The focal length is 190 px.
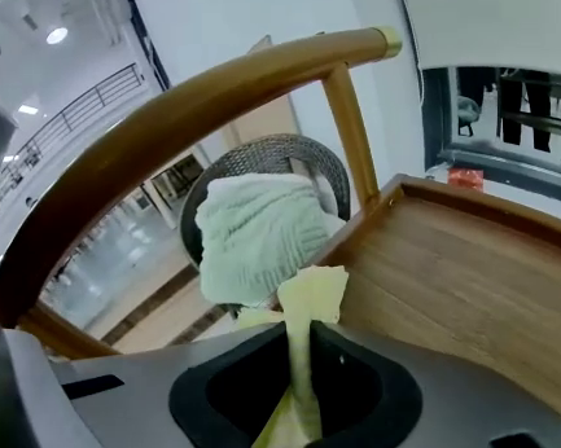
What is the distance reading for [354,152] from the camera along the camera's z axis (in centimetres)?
13.5

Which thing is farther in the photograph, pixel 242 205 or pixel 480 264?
pixel 242 205

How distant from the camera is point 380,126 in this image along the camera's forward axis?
16.24 inches

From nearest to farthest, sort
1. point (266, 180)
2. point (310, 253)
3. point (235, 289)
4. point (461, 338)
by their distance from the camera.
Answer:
1. point (461, 338)
2. point (310, 253)
3. point (235, 289)
4. point (266, 180)

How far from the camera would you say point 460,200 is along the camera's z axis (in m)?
0.109

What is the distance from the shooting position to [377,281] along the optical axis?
0.371 ft

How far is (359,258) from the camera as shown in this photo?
131 millimetres

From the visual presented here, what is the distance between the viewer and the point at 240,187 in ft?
2.028

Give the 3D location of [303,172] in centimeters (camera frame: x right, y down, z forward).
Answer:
(8.4, -18.7, 69.9)

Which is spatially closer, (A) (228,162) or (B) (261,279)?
(B) (261,279)

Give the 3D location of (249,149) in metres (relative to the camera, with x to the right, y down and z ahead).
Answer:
(-0.118, -0.277, 0.706)

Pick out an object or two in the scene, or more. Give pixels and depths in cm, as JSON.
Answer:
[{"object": "small pale yellow cloth", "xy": [309, 295], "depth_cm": 11.6}, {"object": "curved wooden rail", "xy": [176, 113], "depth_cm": 6.9}]

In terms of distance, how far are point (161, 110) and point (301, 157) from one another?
0.603m

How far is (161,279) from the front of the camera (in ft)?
3.628

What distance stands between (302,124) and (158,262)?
1269 mm

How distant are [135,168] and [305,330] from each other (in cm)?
11.2

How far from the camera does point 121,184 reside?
0.067 meters

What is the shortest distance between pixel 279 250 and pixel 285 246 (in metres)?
0.016
